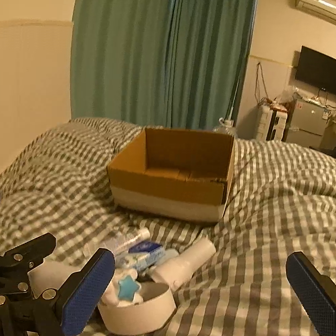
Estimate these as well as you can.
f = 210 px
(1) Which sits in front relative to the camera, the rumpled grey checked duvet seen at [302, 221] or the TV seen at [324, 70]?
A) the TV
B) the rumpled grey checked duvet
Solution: B) the rumpled grey checked duvet
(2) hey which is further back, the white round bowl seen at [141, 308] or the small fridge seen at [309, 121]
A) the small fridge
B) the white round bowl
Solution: A) the small fridge
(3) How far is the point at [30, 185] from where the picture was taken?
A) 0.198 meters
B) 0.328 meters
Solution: B) 0.328 meters
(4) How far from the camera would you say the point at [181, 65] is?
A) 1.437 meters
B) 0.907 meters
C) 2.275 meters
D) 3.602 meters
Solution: C) 2.275 meters
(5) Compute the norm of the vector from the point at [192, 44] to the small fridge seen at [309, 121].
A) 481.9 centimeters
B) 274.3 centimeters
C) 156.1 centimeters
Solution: C) 156.1 centimeters
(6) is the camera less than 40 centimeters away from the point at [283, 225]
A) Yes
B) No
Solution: A) Yes
